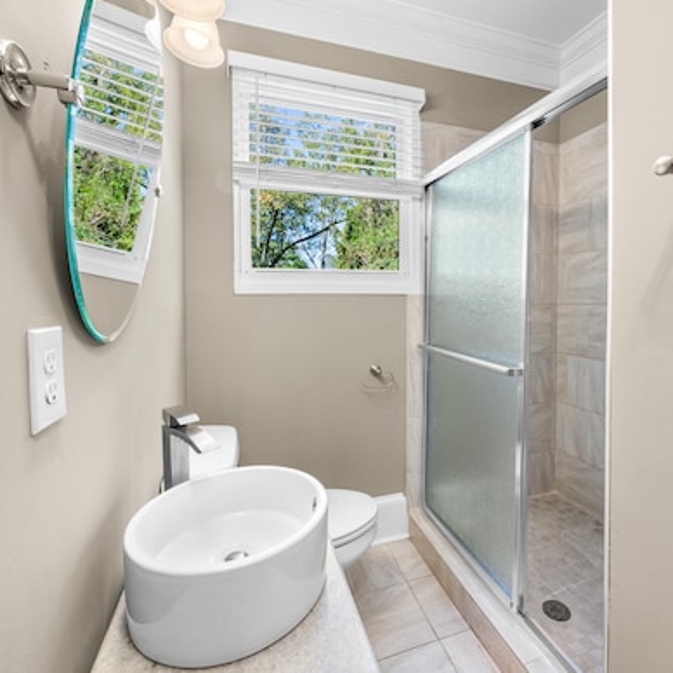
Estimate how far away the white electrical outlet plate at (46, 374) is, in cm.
52.1
